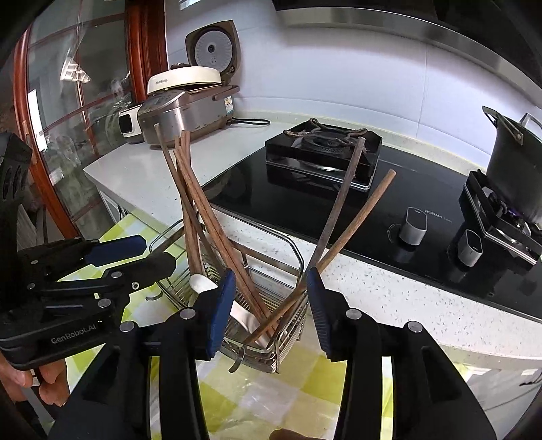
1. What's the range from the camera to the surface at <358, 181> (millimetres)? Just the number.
332
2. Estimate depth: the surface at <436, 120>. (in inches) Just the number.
16.7
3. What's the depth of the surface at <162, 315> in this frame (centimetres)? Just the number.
27.5
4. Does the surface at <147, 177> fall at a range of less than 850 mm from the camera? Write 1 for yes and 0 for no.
1
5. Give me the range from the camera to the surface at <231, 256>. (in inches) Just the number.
7.7
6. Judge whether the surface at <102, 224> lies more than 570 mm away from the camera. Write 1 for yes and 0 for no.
1
